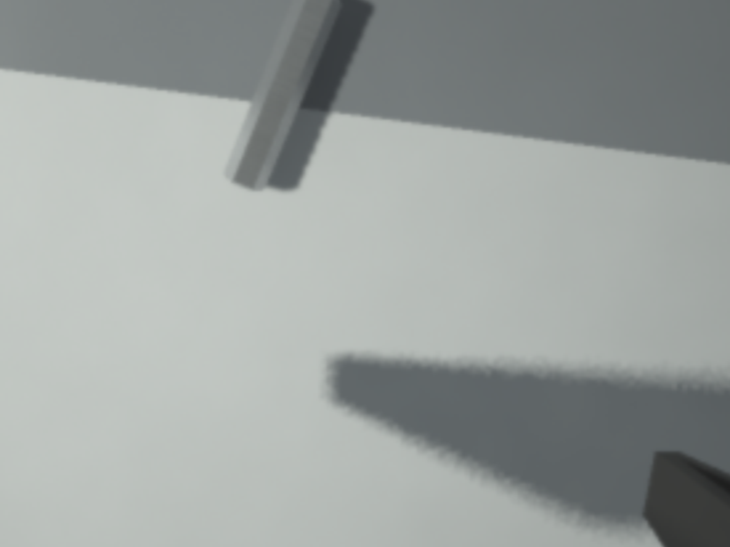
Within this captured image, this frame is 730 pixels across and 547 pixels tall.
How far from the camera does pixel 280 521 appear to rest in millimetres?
160

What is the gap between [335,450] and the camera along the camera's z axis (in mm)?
156

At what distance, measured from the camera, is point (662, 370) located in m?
0.161

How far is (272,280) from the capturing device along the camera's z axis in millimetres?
140

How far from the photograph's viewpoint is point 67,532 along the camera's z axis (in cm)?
15.3
